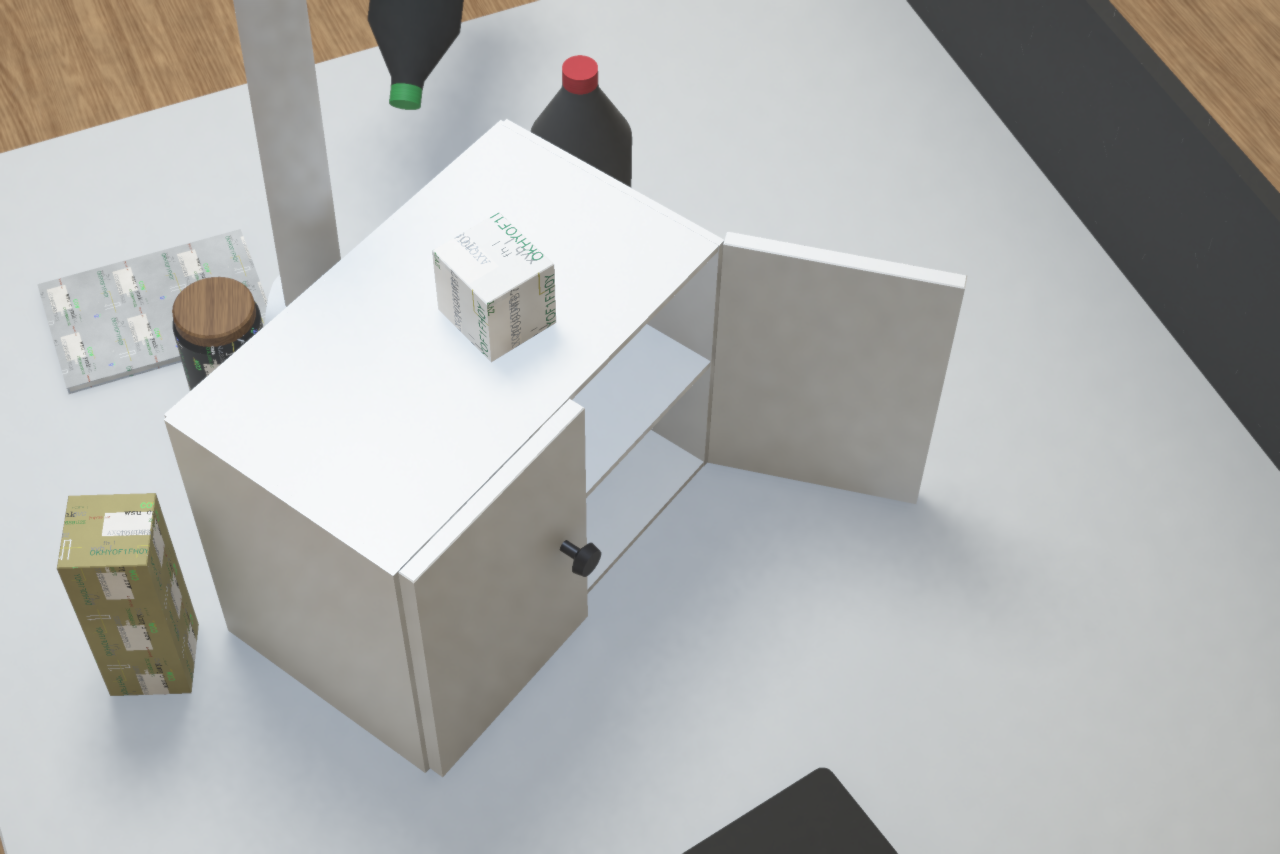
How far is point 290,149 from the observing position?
143.0 cm

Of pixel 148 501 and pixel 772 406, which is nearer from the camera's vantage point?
pixel 148 501

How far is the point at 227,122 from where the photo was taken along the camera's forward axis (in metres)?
1.981

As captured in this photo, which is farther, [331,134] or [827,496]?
[331,134]

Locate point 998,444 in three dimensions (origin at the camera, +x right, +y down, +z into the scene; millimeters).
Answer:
(326, 16, 1746)

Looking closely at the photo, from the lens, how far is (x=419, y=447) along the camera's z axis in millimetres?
1371

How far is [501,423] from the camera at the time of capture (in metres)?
1.385

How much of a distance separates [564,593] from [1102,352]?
0.597 meters

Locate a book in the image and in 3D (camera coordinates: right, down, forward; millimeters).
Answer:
(135, 308), at (-477, -112, 1816)

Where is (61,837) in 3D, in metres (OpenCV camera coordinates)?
(-0.452, 0.321, 1.503)

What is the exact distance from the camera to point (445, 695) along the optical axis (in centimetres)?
145.2

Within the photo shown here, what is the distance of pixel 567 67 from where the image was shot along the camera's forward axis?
1585 millimetres

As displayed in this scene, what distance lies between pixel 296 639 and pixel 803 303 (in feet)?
1.581

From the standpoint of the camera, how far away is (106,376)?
176.7 cm

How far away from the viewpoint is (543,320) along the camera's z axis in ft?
4.685

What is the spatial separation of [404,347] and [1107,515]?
663mm

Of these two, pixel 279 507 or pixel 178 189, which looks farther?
pixel 178 189

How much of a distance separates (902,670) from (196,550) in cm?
61.4
